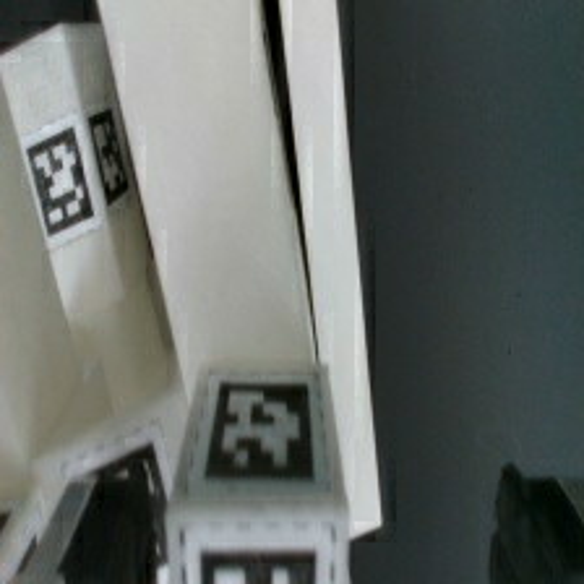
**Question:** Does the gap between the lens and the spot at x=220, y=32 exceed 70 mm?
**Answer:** Yep.

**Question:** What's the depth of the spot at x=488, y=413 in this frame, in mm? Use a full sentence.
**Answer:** The estimated depth of the spot at x=488, y=413 from the camera is 219 mm.

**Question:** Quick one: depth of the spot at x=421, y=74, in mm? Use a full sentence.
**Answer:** Relative to the camera, the spot at x=421, y=74 sits at a depth of 187 mm.

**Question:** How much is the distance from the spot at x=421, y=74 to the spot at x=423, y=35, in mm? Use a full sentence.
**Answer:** The actual distance between the spot at x=421, y=74 and the spot at x=423, y=35 is close to 9 mm.

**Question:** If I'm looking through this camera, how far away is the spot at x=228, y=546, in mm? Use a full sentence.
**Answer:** From where the picture was taken, the spot at x=228, y=546 is about 72 mm away.

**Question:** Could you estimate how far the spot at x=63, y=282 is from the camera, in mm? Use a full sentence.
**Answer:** From the viewpoint of this photo, the spot at x=63, y=282 is 161 mm away.

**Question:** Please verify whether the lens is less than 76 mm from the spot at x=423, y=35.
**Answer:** Nope.

